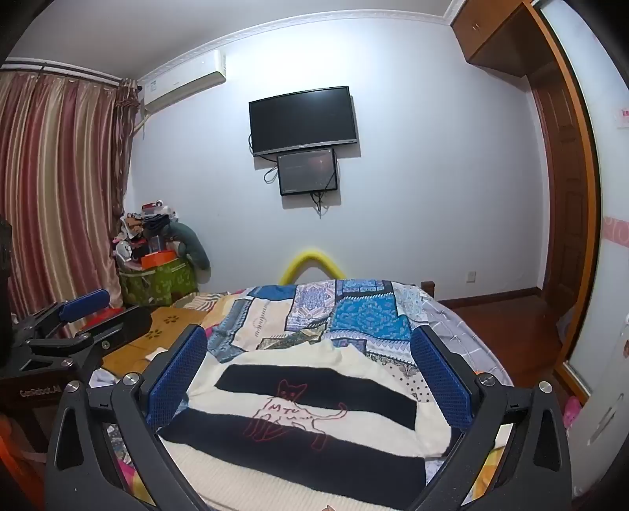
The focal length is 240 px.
Find the distance between point (195, 295) and the camera. In centimetres, please. Answer in a sentence. I'd estimate 130 centimeters.
Let me know the depth of point (419, 88). In centimetres, please. Tell me briefly. Maybe 132 centimeters.
Could you check which is nearer to the camera, point (453, 184) or point (372, 322)? Answer in a sentence. The closer one is point (372, 322).
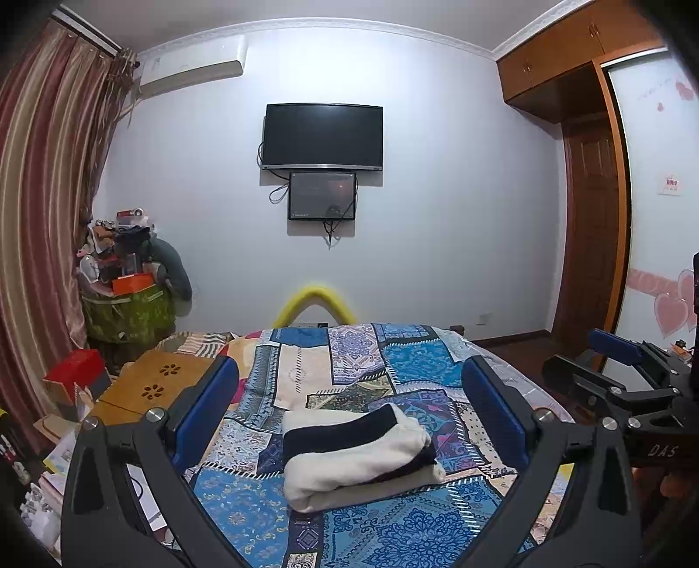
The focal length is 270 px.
Find the distance between point (569, 240) and the camera. In centimetres, please. Answer in a sentence. I'd estimate 177 centimeters.
Let me know the depth of point (427, 155). In centimetres, please. Tell me briefly. Maybe 162 centimeters.
Could you check which is nearer to the camera, point (310, 388) or point (516, 146)? Answer in a sentence. The closer one is point (310, 388).
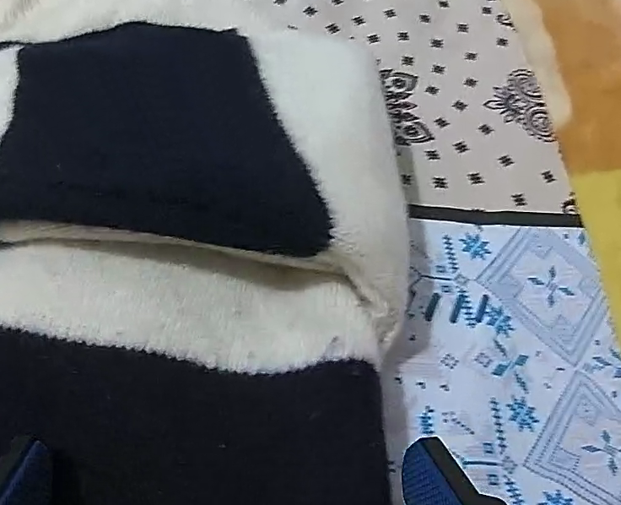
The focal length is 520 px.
Find the distance between point (441, 243) and the camera. In centimetres, please. Answer in a sentence. I'd estimate 21 centimeters.
Let me know the depth of point (62, 465). In centimetres, please. Tell me briefly. Maybe 10 centimeters.
Could you check which is nearer to the camera, point (510, 126) or point (515, 453)? Answer in a sentence. The closer one is point (515, 453).
